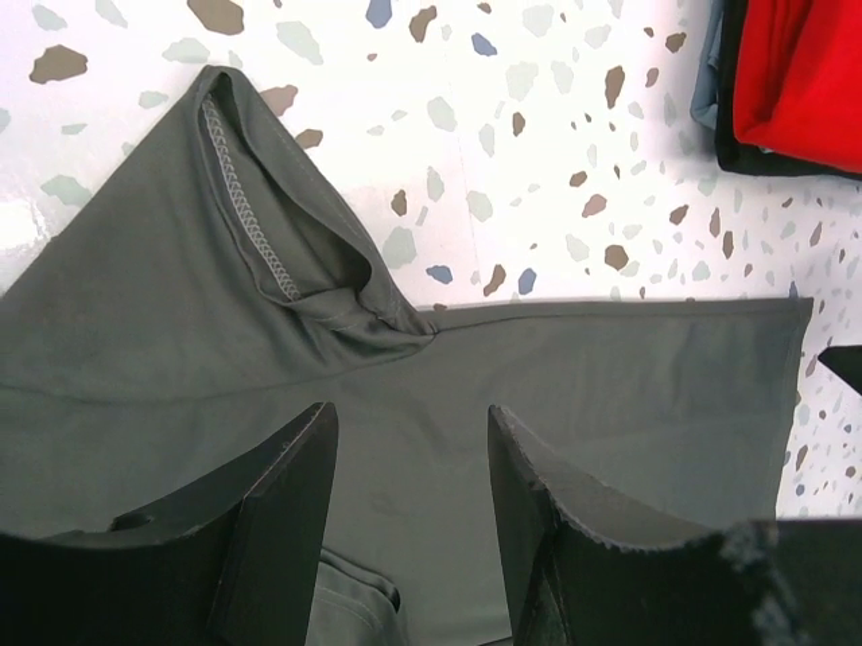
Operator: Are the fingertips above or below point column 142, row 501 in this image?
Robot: above
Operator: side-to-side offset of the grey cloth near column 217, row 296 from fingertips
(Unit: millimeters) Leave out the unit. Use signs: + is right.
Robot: -88
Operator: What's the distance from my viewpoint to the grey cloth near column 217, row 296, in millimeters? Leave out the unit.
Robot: 229
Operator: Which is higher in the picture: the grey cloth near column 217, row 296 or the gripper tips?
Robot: the grey cloth near column 217, row 296
